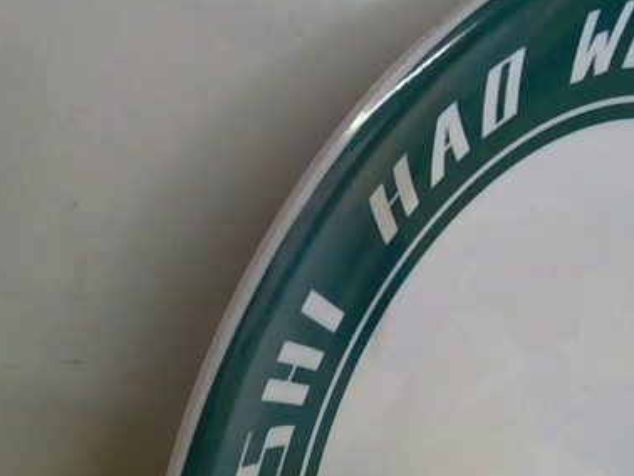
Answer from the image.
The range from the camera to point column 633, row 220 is 121 millimeters.
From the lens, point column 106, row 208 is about 77 millimeters away.
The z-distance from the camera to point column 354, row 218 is 76 millimeters.
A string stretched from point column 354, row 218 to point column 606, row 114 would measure 55 millimeters.
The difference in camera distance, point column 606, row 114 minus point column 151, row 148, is 29 millimeters.
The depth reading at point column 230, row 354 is 67 millimeters.
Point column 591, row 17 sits 92 millimeters from the camera.
